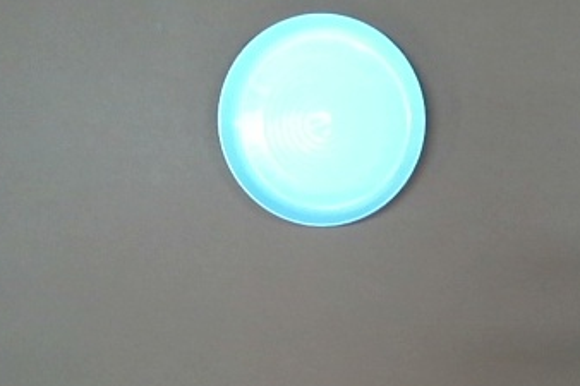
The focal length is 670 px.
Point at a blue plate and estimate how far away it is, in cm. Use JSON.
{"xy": [323, 102], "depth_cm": 60.2}
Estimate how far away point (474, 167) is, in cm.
61.3
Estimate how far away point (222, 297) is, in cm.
64.1
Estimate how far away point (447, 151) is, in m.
0.611
